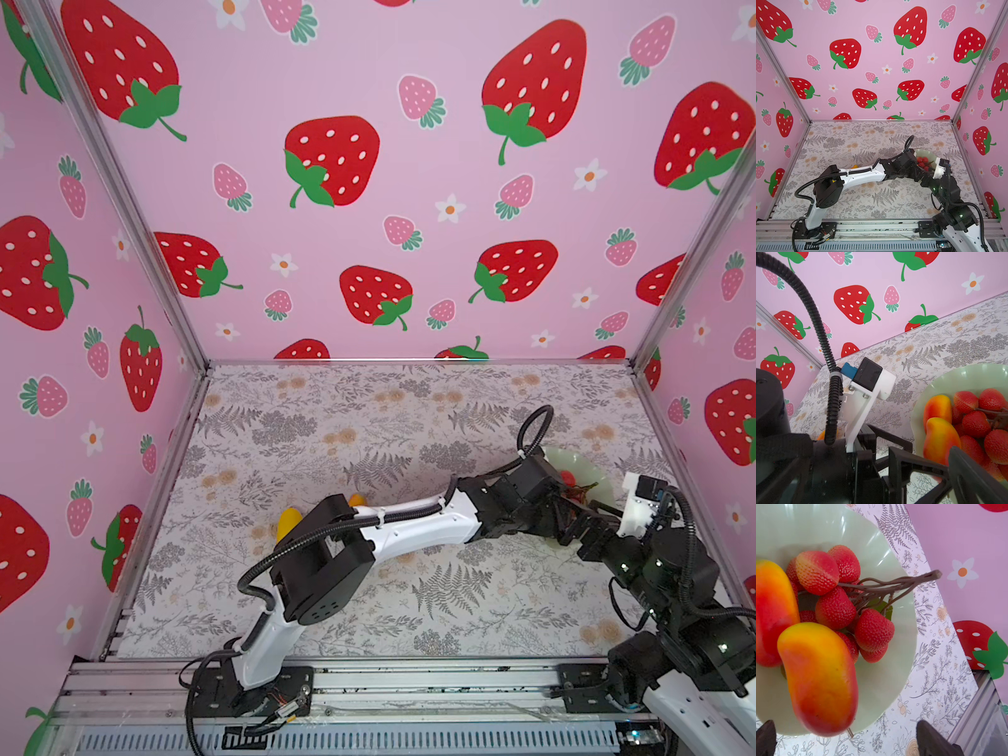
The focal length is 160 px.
In terms of distance from the camera, does the surface at 784,559 exceed the red-yellow mango near 820,679? (Y/N)
Y
Compute the norm of the vector from the surface at 784,559 to the red-yellow mango near 820,679.
About 13 centimeters
From where this photo was taken, how far away is the surface at 1000,550?
About 36 centimeters
From where the camera sits, does the surface at 961,601 lie nearer than the surface at 883,618? (Y/N)
N
Where along the depth axis is the surface at 956,698, counting from the camera?
About 37 centimeters
Between the surface at 827,535 and the surface at 806,563, which is further from where the shot was taken?
The surface at 827,535
